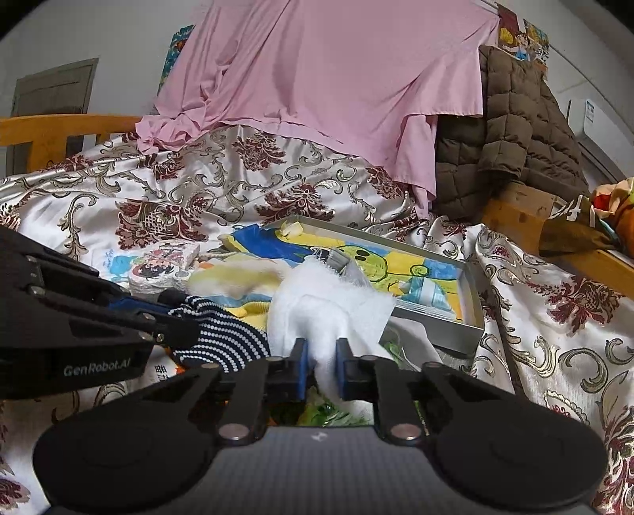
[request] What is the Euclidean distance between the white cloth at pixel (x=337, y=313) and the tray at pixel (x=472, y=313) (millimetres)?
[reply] about 285 mm
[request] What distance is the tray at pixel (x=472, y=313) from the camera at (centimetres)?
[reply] about 36.3 cm
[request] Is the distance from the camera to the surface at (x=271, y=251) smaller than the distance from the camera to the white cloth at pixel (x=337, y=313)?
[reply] no
